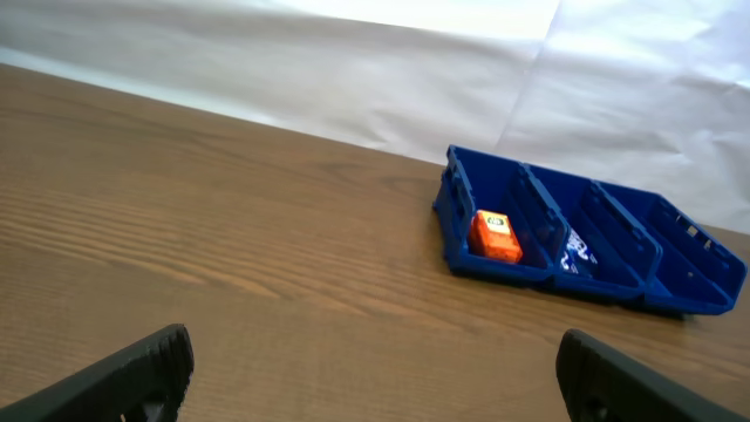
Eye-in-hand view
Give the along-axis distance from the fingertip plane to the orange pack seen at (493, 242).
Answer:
26.7 cm
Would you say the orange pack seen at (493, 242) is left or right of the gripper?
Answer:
right
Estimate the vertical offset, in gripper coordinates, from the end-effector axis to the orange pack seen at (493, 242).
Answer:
down by 12.5 cm
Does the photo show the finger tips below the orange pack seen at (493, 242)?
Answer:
yes
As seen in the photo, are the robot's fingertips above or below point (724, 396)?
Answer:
above
